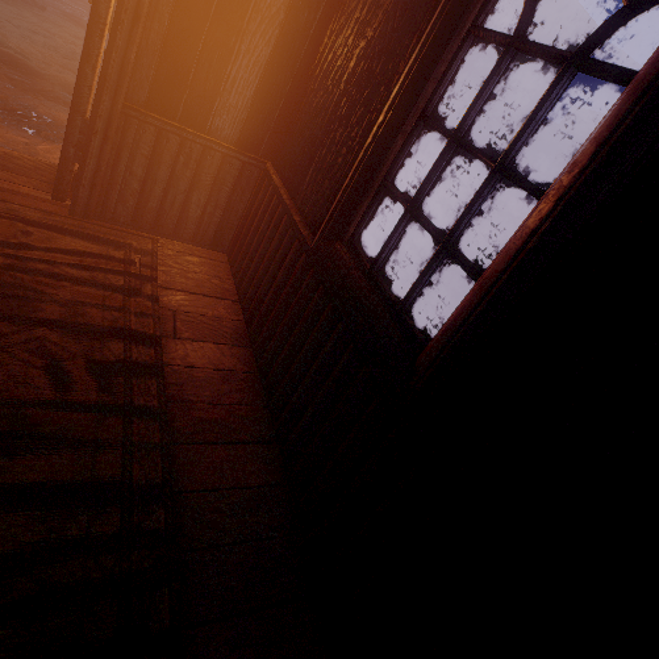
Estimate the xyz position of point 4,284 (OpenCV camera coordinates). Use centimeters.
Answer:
(-165, -24, 229)

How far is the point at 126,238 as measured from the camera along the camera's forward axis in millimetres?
3096

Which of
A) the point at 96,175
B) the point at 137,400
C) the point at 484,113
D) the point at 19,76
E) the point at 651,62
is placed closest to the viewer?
the point at 651,62

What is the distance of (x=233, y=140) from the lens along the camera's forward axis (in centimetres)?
305

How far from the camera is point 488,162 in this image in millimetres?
1432

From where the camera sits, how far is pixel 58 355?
210cm

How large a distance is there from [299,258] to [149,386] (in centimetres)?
104

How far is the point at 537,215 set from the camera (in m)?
1.17

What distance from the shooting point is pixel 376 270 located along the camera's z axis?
1941 millimetres

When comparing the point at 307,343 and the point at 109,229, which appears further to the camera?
the point at 109,229

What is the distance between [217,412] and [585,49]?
2197 mm

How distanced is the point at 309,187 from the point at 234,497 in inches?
69.9

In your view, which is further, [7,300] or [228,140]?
[228,140]

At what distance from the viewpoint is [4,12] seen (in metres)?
8.90

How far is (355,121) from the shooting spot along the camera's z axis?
2.25 meters

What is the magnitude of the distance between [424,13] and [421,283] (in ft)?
4.37

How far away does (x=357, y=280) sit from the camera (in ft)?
6.26

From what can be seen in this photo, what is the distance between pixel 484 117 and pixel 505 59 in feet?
105

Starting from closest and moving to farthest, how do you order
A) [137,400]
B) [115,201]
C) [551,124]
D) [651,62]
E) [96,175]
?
[651,62] → [137,400] → [96,175] → [115,201] → [551,124]

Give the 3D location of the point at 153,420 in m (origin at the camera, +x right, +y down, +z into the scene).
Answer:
(-0.81, 0.42, 2.08)

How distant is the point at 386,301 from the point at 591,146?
3.12 feet

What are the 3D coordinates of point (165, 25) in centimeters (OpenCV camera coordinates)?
(-98, -183, 249)
